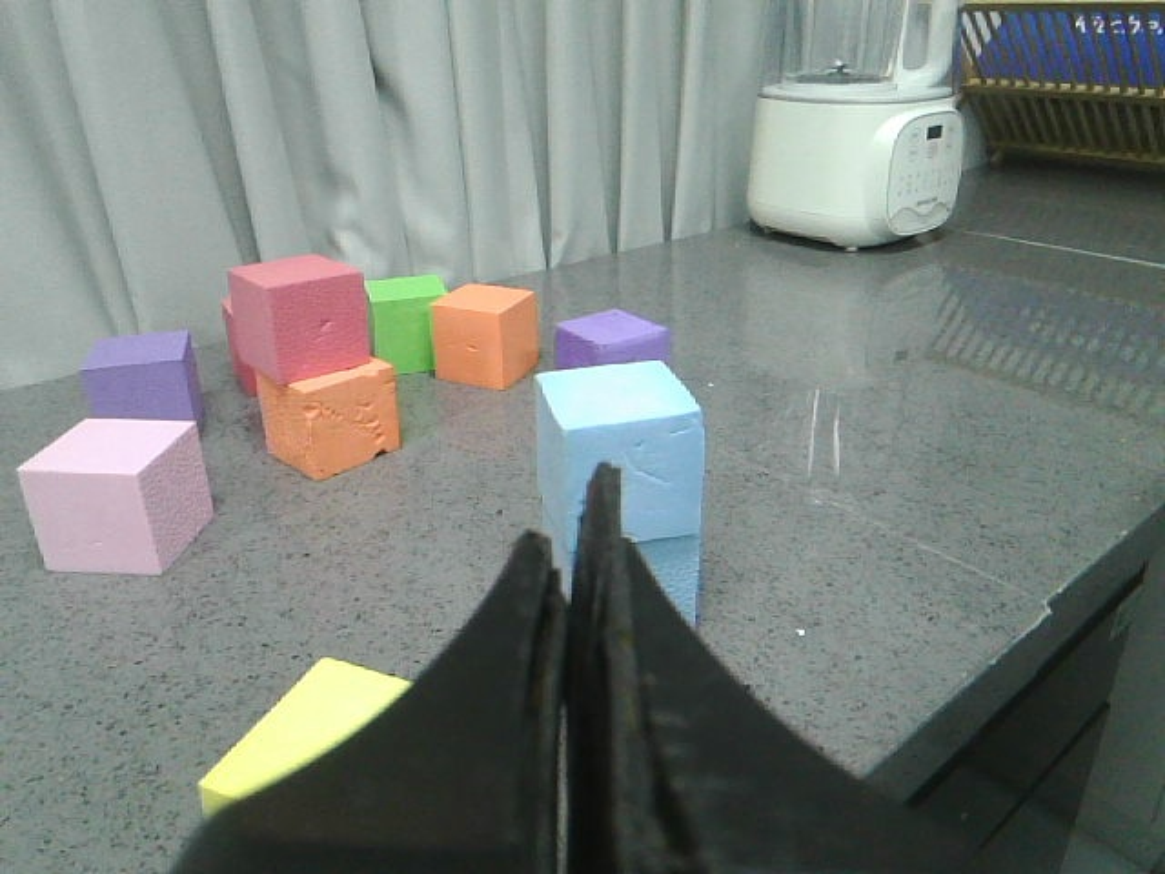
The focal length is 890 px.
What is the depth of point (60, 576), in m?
0.462
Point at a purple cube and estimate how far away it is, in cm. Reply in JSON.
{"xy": [612, 335], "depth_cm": 61.3}
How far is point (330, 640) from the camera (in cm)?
41.5
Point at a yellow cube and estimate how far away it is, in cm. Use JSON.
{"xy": [337, 696], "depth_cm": 29.4}
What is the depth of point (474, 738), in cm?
7.0
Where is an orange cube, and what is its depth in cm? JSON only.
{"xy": [483, 323], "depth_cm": 66.1}
